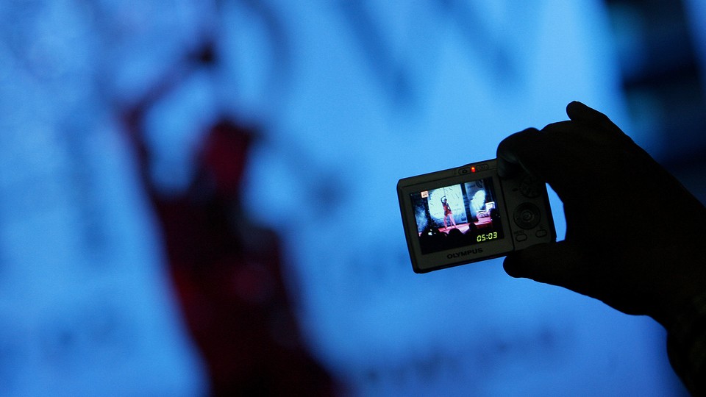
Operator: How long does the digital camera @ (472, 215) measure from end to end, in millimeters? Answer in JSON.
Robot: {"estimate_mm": 92}
